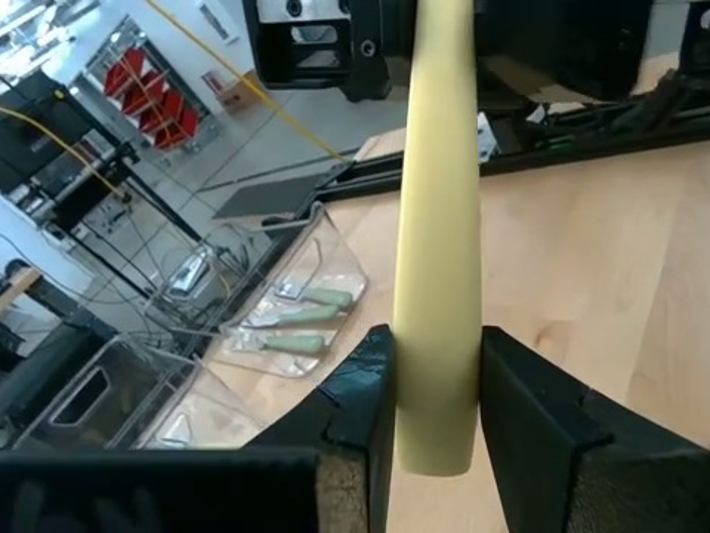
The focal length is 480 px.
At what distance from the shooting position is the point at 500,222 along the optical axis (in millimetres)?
502

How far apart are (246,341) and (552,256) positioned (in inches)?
15.79

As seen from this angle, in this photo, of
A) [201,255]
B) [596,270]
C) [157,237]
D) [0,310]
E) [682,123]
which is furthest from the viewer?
[157,237]

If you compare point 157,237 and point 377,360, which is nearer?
point 377,360

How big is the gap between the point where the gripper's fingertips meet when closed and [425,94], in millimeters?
61

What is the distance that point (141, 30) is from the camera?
501.2 centimetres

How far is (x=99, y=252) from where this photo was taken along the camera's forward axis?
3.486m

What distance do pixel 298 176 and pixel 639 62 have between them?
3.781 m

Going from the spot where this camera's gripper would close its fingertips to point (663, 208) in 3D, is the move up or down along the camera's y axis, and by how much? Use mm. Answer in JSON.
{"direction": "up", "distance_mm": 70}

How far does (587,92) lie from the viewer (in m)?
0.134

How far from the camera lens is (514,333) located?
1.259ft

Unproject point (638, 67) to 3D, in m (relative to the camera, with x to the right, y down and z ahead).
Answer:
(0.081, -0.057, 0.131)

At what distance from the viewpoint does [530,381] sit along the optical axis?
0.075 meters

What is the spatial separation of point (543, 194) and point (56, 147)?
2.850m

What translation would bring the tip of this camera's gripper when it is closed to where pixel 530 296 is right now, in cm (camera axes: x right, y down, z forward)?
(13.3, 0.6, 29.3)

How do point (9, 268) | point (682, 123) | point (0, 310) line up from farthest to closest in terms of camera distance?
point (9, 268) > point (0, 310) > point (682, 123)

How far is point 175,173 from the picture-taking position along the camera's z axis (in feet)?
16.590

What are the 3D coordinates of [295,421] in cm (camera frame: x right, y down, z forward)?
(-0.8, 2.1, 6.4)

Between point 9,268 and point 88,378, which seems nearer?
point 88,378

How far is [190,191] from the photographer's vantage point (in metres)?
4.797

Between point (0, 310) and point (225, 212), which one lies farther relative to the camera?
point (225, 212)

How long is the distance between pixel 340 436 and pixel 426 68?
9.0 centimetres

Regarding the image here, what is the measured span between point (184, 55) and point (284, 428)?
5.947 m

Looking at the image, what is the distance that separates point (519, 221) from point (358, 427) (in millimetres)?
459

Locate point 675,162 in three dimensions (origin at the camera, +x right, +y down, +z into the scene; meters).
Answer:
(0.291, -0.095, 0.414)

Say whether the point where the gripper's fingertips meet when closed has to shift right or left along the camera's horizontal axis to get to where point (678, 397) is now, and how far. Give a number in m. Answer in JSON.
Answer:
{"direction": "right", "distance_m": 0.177}

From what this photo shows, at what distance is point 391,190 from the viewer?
705mm
